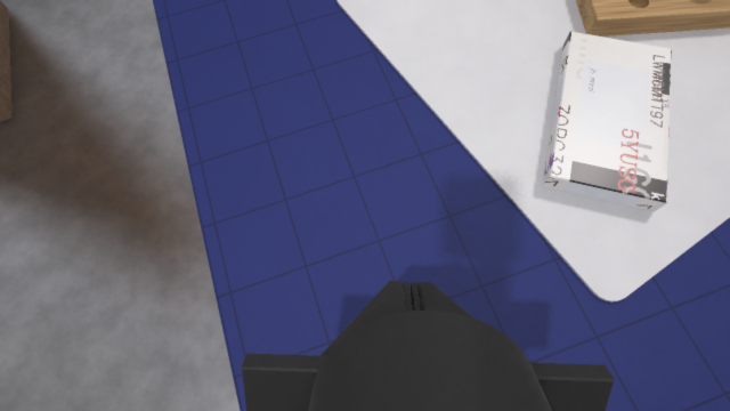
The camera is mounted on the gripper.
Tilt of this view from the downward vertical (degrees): 23
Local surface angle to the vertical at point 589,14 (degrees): 1
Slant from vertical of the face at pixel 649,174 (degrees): 90
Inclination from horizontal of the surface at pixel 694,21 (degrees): 90
